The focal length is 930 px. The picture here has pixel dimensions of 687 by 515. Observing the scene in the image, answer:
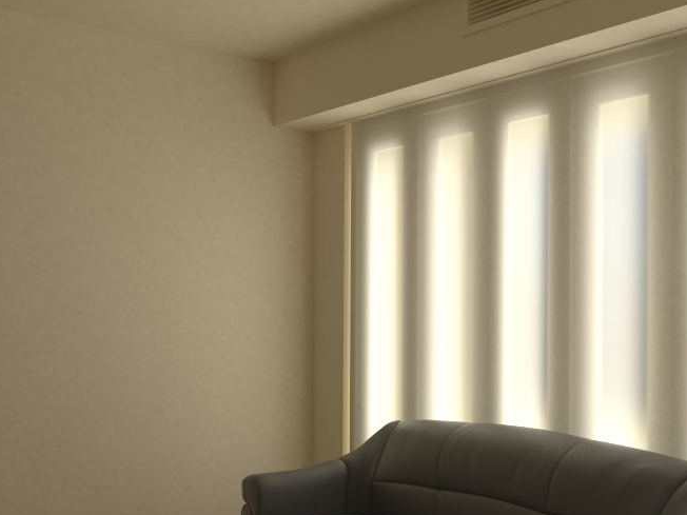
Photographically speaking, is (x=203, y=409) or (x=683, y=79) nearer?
(x=683, y=79)

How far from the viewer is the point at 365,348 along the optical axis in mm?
5515

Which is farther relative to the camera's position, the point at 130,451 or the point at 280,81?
the point at 280,81

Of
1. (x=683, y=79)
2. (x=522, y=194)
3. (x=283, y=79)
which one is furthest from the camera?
(x=283, y=79)

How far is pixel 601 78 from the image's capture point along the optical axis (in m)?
4.16

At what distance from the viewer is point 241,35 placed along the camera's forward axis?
17.6 feet

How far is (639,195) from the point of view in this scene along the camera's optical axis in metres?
3.95

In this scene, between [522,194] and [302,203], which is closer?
[522,194]

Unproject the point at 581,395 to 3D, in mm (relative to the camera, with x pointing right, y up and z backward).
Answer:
(1077, -625, -4158)

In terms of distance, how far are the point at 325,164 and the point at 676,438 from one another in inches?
118

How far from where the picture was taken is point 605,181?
4.11 metres

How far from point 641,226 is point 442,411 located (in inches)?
61.7

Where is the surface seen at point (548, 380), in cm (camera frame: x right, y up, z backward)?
(96, -58, -433)

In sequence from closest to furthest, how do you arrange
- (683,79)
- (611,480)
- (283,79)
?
(611,480)
(683,79)
(283,79)

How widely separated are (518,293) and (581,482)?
1.14 m

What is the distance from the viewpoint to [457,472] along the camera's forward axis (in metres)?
4.19

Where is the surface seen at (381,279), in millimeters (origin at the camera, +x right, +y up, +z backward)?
(224, -129, -5408)

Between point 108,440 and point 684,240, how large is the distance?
3.25 metres

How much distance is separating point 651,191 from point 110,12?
2.92 m

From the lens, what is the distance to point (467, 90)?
484 cm

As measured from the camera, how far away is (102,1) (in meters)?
4.86

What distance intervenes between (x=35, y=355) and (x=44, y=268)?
0.47 meters

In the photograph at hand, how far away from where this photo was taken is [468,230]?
483cm
